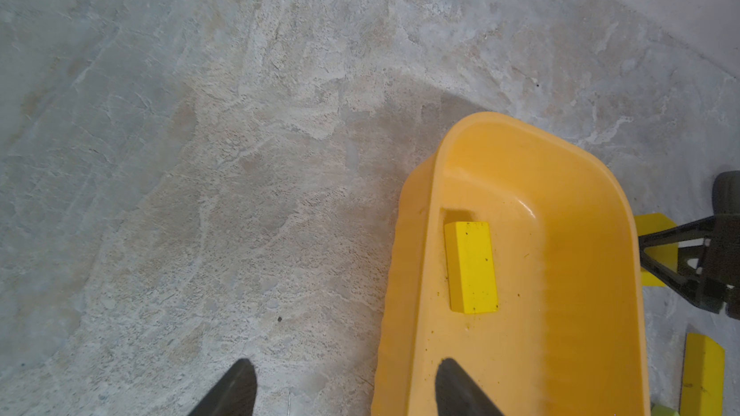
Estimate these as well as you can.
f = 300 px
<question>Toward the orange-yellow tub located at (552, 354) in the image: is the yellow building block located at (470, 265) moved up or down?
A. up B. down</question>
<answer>B</answer>
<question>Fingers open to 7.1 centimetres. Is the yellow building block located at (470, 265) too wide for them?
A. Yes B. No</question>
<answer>B</answer>
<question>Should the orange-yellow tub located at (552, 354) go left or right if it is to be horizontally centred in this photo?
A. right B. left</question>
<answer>B</answer>
